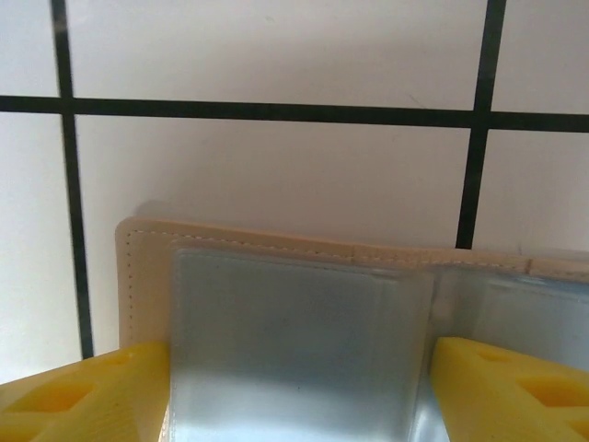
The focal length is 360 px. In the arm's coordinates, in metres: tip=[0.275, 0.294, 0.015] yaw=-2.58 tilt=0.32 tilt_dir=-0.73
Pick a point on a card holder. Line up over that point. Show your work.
Card holder: at (294, 304)
Spot straight below the gripper: (302, 359)
Offset right in the image ≈ -0.001 m
Offset up in the image ≈ 0.016 m
Image right, in the arm's axes = (cos(yaw), sin(yaw)) = (cos(-2.58), sin(-2.58)) = (-0.846, -0.533)
Image up, in the arm's axes = (-sin(yaw), cos(yaw)) = (0.533, -0.846)
Move = offset right × image right + offset up × image up = -0.001 × (-0.846, -0.533) + 0.016 × (0.533, -0.846) = (0.009, -0.013) m
Goal = tip + move = (0.275, 0.294) + (0.009, -0.013) = (0.284, 0.281) m
Length of the move = √(0.009² + (-0.013)²) = 0.016 m
Lined up already (within 0.02 m)? 0.016 < 0.02, so yes
